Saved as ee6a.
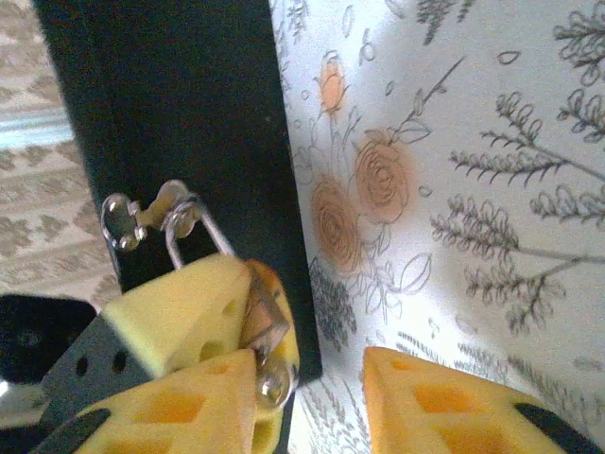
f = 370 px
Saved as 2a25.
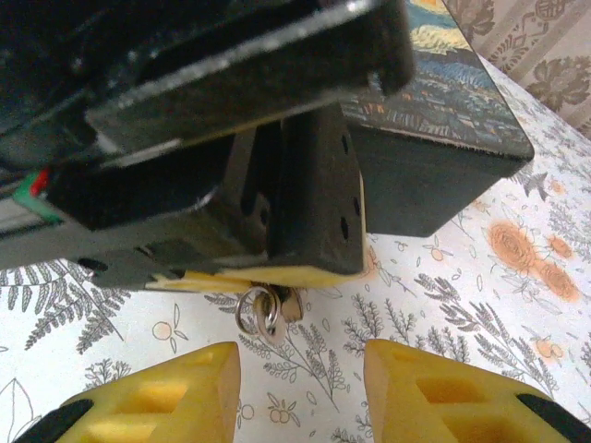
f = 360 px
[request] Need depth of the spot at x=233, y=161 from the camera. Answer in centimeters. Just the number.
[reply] 5.8
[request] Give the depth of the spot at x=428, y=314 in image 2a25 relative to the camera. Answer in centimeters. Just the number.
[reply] 21.7
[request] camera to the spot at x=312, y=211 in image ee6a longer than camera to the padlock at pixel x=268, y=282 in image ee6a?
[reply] Yes.
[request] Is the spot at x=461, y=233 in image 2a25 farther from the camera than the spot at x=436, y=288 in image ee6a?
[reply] Yes.
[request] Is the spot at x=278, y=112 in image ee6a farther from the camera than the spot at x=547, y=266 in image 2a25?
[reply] No.
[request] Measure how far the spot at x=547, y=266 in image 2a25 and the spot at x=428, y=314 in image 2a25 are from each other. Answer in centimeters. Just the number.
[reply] 13.3
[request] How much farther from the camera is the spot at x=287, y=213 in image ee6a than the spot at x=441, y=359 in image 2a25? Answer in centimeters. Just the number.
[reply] 10.2
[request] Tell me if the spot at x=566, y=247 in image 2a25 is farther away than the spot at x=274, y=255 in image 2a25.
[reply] Yes.
